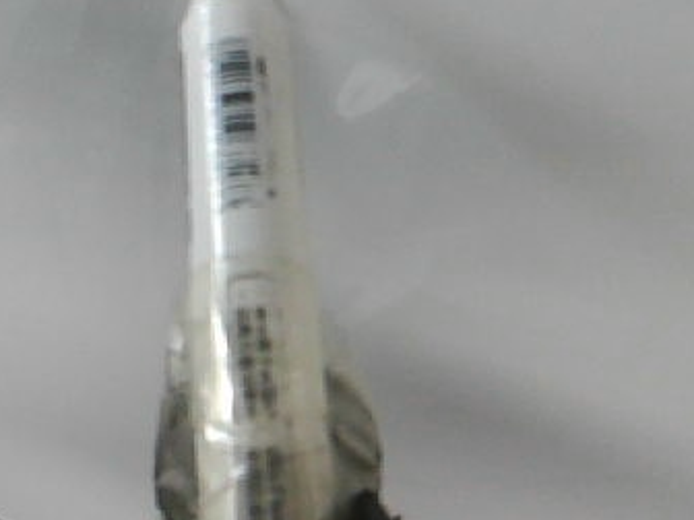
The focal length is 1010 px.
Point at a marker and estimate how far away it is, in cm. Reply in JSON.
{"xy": [253, 306], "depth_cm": 11.6}
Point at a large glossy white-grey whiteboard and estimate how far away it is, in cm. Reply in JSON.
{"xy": [618, 100], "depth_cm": 15.5}
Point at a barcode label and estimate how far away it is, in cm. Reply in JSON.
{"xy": [234, 58], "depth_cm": 12.8}
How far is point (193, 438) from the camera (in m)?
0.12
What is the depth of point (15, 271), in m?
0.23
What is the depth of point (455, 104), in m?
0.17
